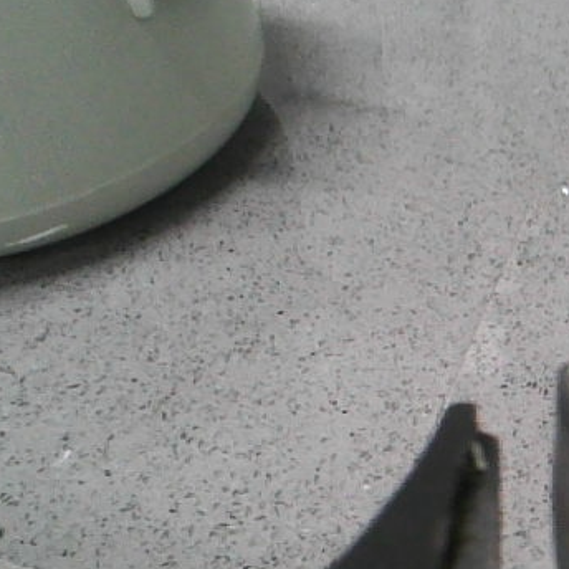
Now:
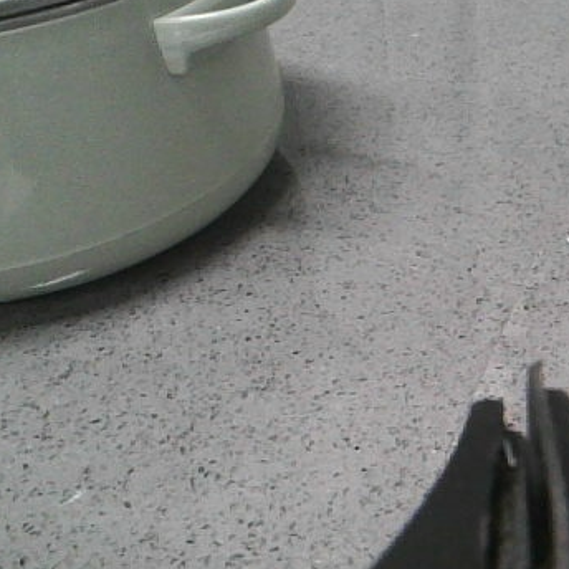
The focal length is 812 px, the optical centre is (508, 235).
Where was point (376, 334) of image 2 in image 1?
[363, 293]
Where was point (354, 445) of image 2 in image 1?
[342, 409]
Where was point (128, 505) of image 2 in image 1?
[108, 473]
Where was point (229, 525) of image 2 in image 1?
[213, 493]
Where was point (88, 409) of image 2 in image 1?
[66, 373]
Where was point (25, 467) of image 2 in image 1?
[2, 434]
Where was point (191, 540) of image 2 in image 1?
[174, 509]
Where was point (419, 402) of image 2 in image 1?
[409, 364]
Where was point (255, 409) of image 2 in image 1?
[239, 372]
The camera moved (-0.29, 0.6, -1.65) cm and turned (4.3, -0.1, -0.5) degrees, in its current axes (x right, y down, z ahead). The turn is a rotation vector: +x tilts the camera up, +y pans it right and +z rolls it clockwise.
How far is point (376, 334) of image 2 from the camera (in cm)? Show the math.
Match in image 1: (363, 293)
Lens distortion: small
With the camera's turn undone = (363, 293) rotated by (-4.3, 0.1, 0.5) degrees = (363, 353)
Shift in y = 353 - 334 = 19 px
Pixels from centre = 353 - 235 = 118 px
Depth = (focal length * move down - pixels from centre * move ahead) / shift = (812 * 0.6 - 118 * (-1.65)) / 19 = (487.2 - (-194.7)) / 19 = 681.9 / 19 = 35.9 cm
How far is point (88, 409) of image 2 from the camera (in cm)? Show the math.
Match in image 1: (66, 373)
Lens distortion: too large to triangulate
Depth ≈ 32.6 cm
